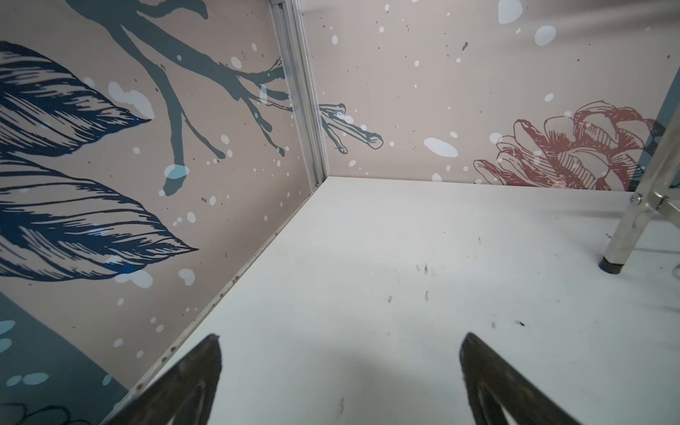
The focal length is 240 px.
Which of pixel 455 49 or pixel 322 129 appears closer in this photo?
pixel 455 49

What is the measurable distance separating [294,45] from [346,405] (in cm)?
50.8

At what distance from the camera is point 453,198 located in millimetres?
403

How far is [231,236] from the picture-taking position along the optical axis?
38.9 centimetres

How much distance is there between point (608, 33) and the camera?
317 millimetres

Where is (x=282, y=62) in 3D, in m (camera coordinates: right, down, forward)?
(-0.109, -0.260, 0.461)

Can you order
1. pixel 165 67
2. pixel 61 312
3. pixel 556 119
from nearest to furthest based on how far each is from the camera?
pixel 61 312 < pixel 165 67 < pixel 556 119

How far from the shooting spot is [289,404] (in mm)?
201

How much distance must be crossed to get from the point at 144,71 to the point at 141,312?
25.8 centimetres

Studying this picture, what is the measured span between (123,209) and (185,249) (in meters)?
0.087

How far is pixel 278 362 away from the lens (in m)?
0.230

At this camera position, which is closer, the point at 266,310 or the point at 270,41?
the point at 266,310

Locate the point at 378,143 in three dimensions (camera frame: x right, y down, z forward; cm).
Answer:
(8.4, -12.6, 51.0)

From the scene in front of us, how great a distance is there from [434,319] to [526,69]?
0.379m

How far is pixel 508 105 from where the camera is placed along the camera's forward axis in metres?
0.394

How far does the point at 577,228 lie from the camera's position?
12.15 inches

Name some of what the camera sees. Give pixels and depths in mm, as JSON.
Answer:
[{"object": "rack leg", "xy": [622, 236], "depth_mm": 235}]

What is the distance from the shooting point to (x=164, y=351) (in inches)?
12.12
